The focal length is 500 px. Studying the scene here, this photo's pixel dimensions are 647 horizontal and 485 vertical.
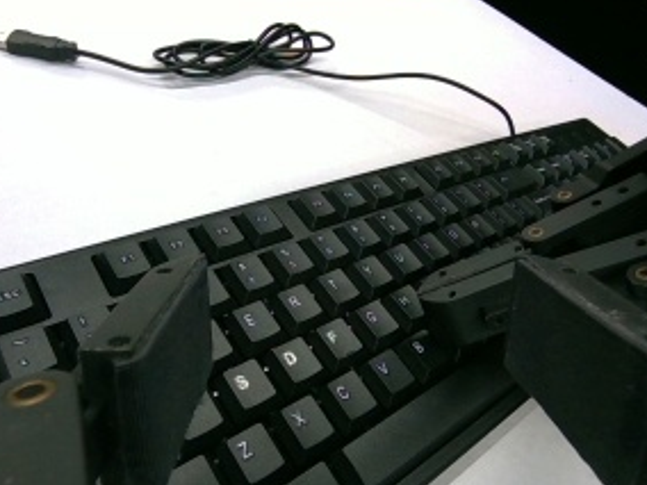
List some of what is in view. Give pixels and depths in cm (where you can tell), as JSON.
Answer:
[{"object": "letter keys", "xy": [331, 285], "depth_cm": 19.2}, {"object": "coiled cable", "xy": [226, 51]}]

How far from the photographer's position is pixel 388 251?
0.704 ft

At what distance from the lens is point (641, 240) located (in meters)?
0.15

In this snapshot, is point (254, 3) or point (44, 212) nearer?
point (44, 212)

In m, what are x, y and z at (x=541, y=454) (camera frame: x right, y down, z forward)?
(0.085, 0.083, 0.191)

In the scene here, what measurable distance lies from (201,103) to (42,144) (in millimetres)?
93

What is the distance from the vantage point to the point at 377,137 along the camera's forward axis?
0.32 metres

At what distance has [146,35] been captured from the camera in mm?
331

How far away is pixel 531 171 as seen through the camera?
1.003ft

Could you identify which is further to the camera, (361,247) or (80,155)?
(80,155)

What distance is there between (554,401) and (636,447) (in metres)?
0.02

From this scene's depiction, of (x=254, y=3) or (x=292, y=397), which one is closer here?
(x=292, y=397)

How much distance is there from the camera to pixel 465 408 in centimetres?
17.5

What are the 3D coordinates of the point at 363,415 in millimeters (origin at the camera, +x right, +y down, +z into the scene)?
(13, 56, 160)

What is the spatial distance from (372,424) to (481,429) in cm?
4.2

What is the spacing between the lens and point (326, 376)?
16.9cm

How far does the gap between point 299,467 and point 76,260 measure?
0.10 meters

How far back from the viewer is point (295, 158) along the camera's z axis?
0.921 feet
